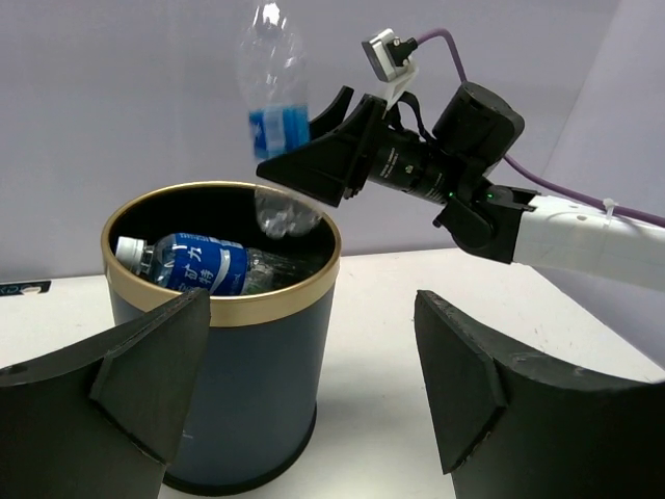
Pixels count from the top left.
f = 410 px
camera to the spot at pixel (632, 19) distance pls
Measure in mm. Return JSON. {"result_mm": 766}
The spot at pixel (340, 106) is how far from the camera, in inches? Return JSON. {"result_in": 17.0}
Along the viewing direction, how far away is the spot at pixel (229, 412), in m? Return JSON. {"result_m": 0.370}
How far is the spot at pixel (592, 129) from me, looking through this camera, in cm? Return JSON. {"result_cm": 84.8}
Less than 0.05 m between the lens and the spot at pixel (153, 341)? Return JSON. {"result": false}
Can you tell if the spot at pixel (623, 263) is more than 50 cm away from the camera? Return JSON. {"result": false}
